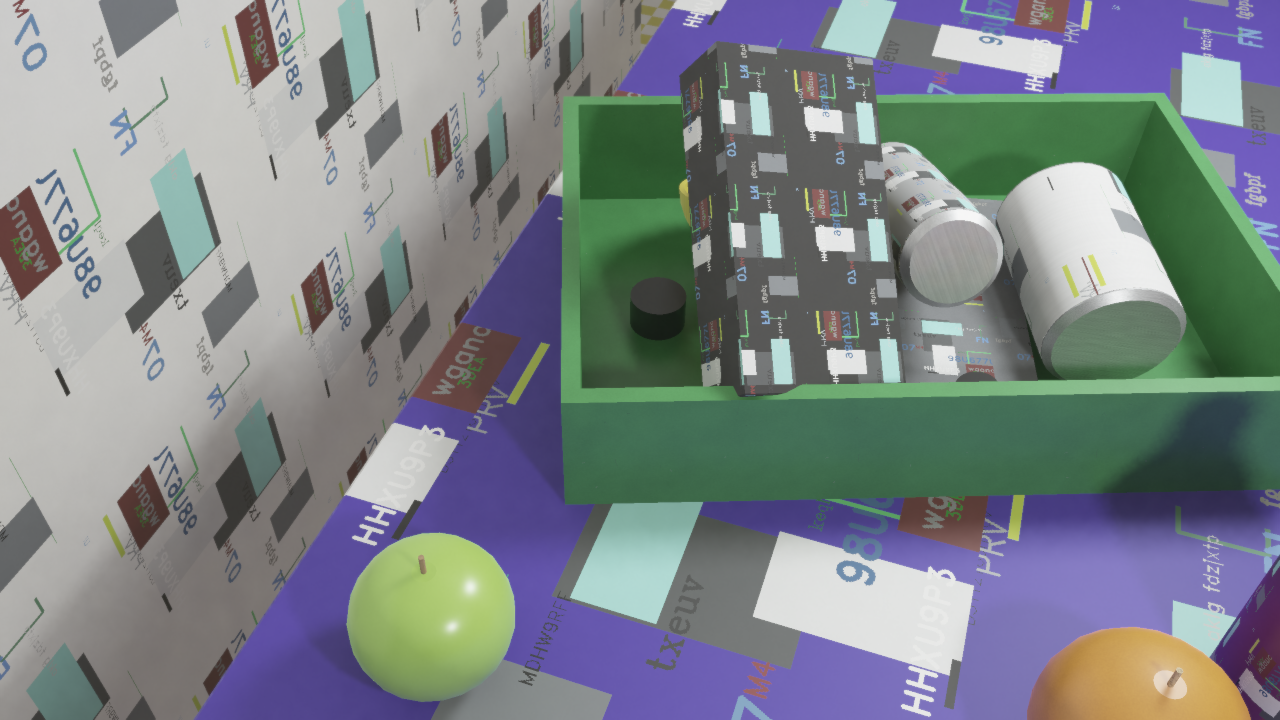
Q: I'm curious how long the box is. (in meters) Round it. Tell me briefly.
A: 0.17 m.
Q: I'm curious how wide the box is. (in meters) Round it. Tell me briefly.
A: 0.10 m wide.
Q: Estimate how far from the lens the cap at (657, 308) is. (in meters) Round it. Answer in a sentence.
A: I'd say 0.66 m.
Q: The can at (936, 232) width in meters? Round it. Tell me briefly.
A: Around 0.05 m across.
